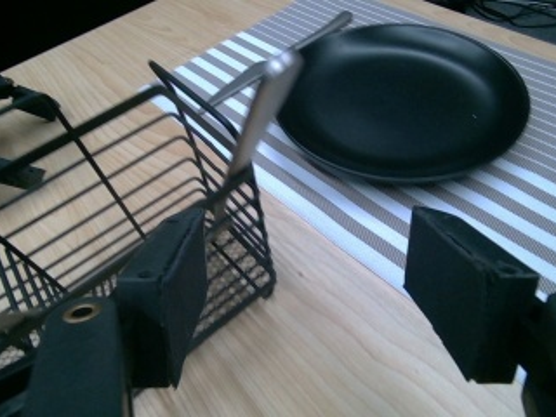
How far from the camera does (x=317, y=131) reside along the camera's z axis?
0.324m

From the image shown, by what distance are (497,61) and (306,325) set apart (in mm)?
286

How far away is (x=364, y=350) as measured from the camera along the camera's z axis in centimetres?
22.5

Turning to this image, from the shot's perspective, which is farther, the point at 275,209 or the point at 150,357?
the point at 275,209

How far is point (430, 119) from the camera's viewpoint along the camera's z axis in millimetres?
324

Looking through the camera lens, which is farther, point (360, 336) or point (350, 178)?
point (350, 178)

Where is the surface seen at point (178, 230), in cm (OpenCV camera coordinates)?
(-2.3, 0.5, 8.7)

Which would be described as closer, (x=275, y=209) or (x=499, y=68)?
(x=275, y=209)

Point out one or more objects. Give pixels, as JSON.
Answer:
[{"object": "wire basket", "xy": [94, 219]}, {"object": "handle", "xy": [261, 117]}]

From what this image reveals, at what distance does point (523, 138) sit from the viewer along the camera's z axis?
313mm

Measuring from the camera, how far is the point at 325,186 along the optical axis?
0.301m

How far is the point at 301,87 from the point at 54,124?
256 mm

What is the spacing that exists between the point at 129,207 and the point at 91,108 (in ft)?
0.503

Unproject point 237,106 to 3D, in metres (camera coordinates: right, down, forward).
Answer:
(-0.040, -0.100, 0.370)

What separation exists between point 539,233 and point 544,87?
16.8 centimetres

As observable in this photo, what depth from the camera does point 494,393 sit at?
0.677 feet

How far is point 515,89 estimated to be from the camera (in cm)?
31.4

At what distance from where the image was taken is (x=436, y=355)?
0.722 feet
